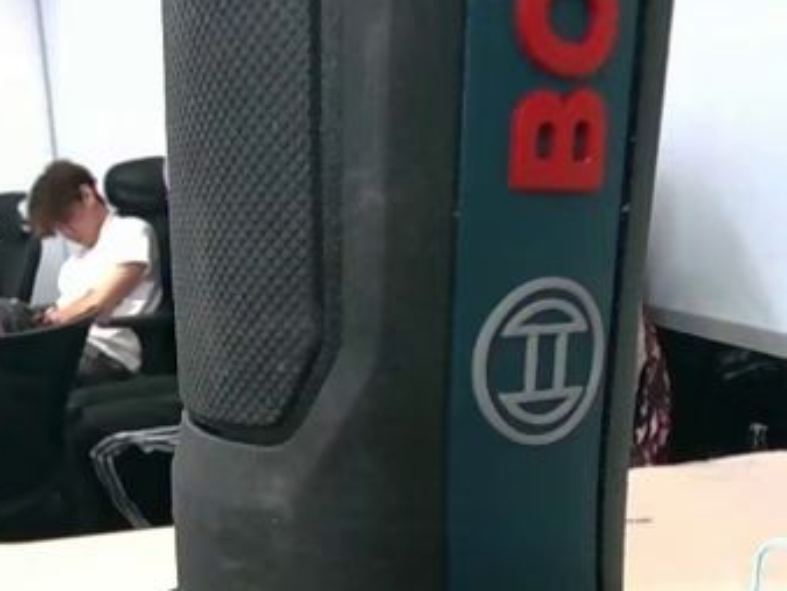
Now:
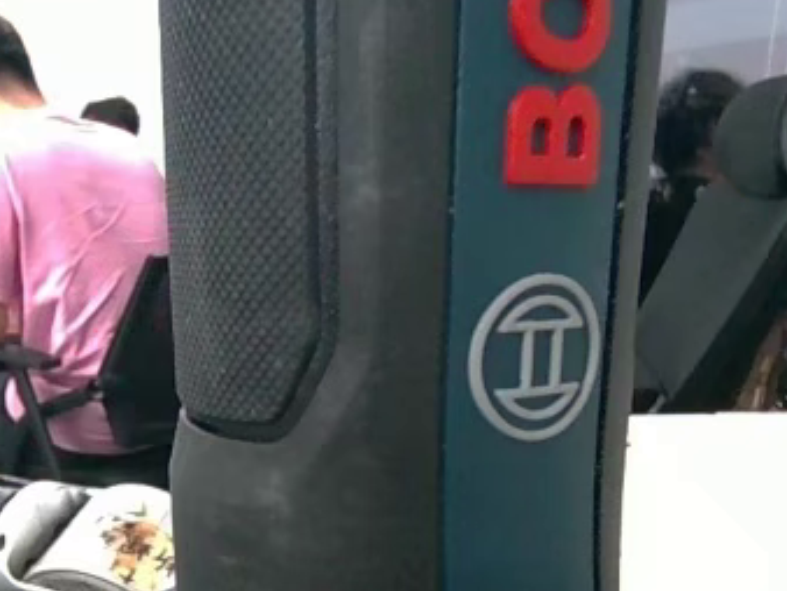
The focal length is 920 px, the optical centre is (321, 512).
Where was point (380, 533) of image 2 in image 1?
moved
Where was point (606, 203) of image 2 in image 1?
on the gripper
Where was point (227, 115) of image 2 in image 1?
on the gripper
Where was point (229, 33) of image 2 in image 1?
on the gripper
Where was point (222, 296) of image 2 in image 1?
on the gripper
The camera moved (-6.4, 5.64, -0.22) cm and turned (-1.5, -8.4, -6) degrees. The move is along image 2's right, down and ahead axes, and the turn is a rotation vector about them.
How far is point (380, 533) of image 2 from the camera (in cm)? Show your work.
In image 1: it moved, so can't triangulate
Depth by eye ≈ 6.4 cm
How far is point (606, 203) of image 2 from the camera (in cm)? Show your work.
In image 1: it moves with the camera, so can't triangulate
Depth by eye ≈ 6.3 cm
